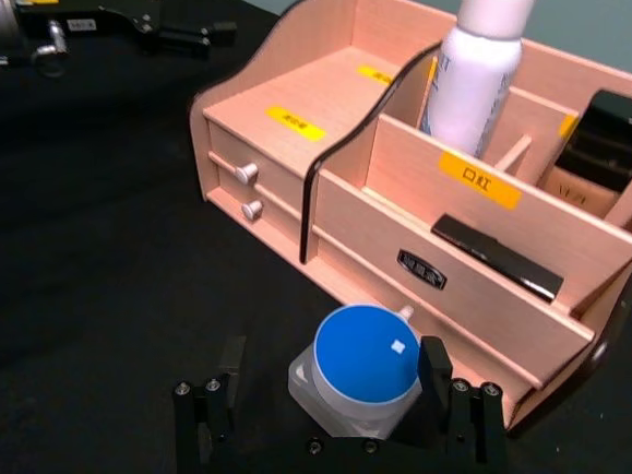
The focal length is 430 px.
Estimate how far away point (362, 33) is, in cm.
38.6
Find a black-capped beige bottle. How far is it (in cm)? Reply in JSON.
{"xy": [606, 146], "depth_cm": 22.2}
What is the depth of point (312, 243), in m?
0.298
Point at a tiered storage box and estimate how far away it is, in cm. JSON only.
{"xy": [296, 93], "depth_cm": 33.2}
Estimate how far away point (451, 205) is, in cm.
27.0
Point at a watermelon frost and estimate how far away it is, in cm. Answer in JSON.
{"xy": [366, 355], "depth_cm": 21.3}
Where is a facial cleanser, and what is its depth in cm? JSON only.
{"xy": [479, 59], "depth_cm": 22.7}
